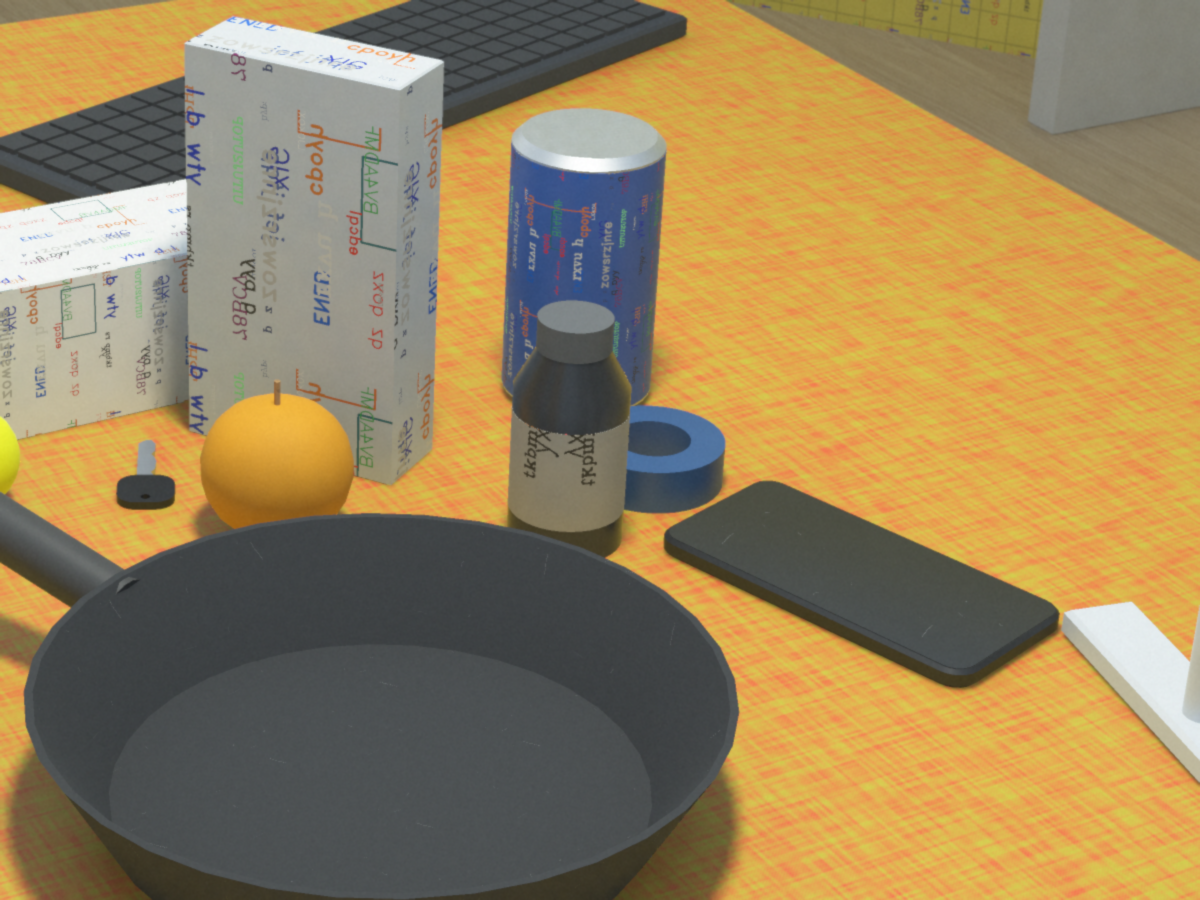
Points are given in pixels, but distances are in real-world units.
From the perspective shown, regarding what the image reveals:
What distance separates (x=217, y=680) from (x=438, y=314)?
337 millimetres

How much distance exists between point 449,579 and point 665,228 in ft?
1.360

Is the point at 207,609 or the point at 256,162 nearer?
the point at 207,609

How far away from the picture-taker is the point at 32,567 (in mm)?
1041

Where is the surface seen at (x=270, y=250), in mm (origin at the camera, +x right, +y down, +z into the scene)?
(-133, -81, 1172)

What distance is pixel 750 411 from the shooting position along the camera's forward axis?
1.274 m

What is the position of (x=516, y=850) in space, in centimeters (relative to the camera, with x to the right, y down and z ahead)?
(-2.8, 13.4, 96.6)

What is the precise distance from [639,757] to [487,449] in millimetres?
244

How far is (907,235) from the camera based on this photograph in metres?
1.459

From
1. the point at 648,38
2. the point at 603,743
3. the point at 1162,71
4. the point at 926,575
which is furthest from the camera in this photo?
the point at 1162,71

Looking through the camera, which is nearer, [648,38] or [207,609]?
[207,609]

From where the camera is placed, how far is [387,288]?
115.5 centimetres

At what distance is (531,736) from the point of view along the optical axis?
1028 mm

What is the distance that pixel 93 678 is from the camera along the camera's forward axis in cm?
100.6

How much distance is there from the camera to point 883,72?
3.930 metres

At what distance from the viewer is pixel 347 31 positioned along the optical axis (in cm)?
163.3

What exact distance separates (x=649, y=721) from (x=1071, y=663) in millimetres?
179
